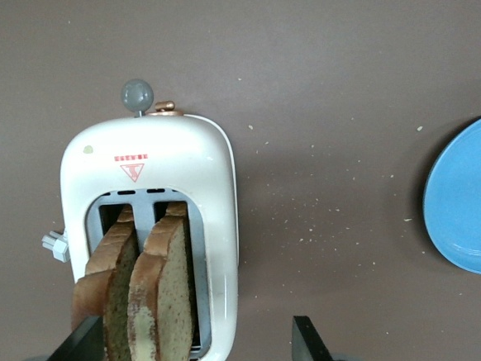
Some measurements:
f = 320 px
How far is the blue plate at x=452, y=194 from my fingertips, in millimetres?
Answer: About 364 millimetres.
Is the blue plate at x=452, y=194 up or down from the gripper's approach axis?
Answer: Up.
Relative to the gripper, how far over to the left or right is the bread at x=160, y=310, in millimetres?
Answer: 23 millimetres to the left.
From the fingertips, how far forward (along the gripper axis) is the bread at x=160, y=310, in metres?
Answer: About 0.018 metres.
